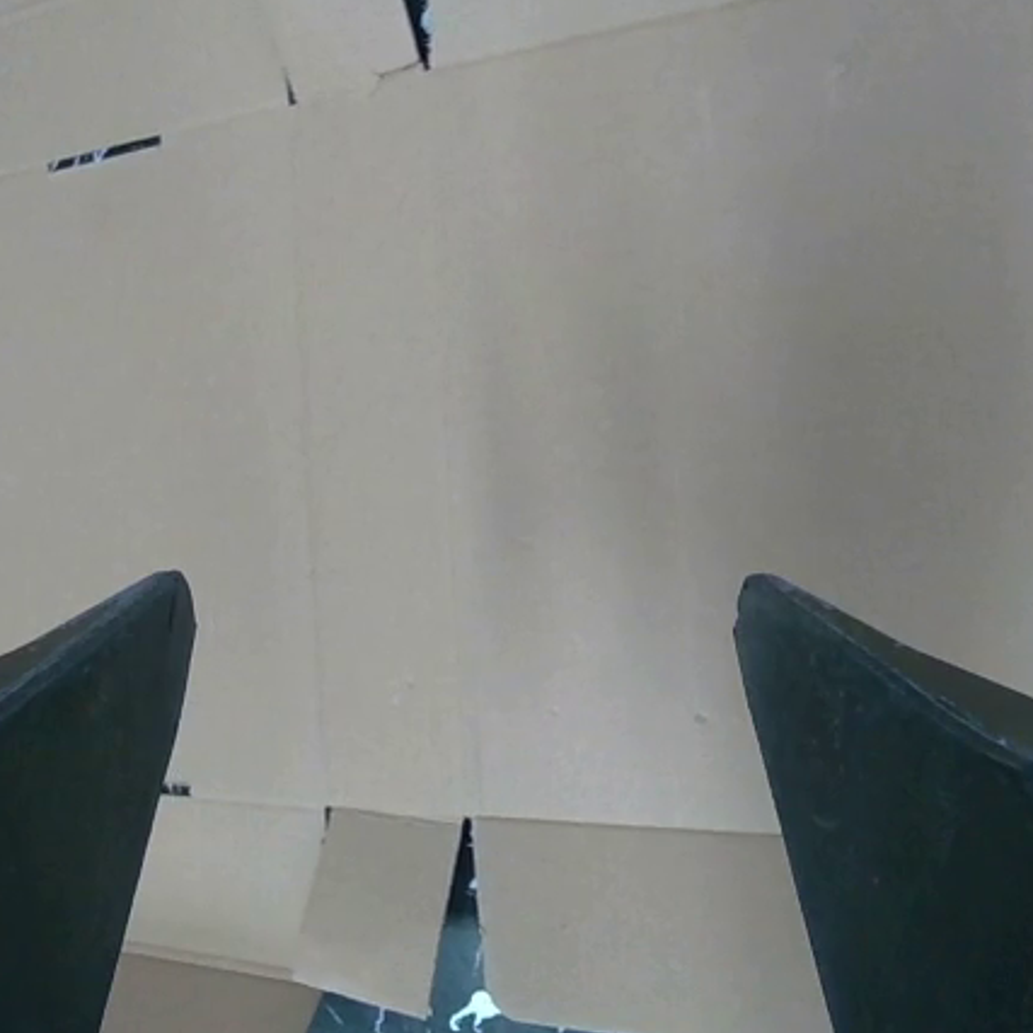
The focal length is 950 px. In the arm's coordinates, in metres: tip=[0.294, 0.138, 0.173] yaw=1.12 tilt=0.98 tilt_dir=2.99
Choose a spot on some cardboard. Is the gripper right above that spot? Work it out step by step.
Cardboard: pixel (787, 247)
Going straight down, the gripper lands at: (673, 555)
Error right in the image ≈ 0.037 m
Error up in the image ≈ 0.091 m
Image right, in the arm's axes = (cos(yaw), sin(yaw)) = (cos(1.12), sin(1.12)) = (0.436, 0.900)
Image up, in the arm's axes = (-sin(yaw), cos(yaw)) = (-0.900, 0.436)
Move = error right · image right + error up · image up = 0.037 · (0.436, 0.900) + 0.091 · (-0.900, 0.436) = (-0.066, 0.073) m
Goal = tip + move = (0.294, 0.138) + (-0.066, 0.073) = (0.228, 0.211) m
Distance to move = √((-0.066)² + 0.073²) = 0.098 m
Lined up (within 0.02 m)? 0.098 ≥ 0.02, so no
